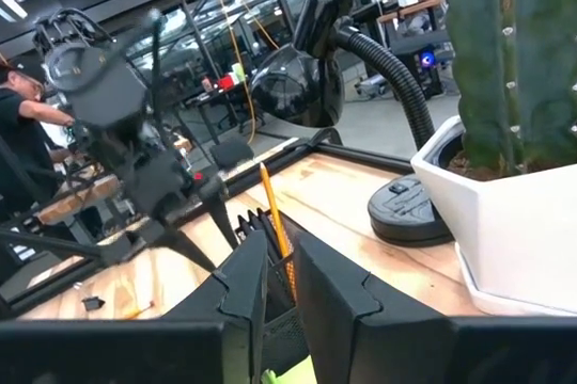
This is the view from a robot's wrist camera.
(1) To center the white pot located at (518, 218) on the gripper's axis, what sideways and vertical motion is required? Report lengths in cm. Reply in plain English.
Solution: To line the gripper up with the white pot located at (518, 218) in its own frame, it should move 15.2 cm right and 3.4 cm down.
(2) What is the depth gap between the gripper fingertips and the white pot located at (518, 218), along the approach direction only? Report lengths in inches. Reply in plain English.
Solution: For the fingertips to be even with the white pot located at (518, 218), the arm must advance 3.8 in.
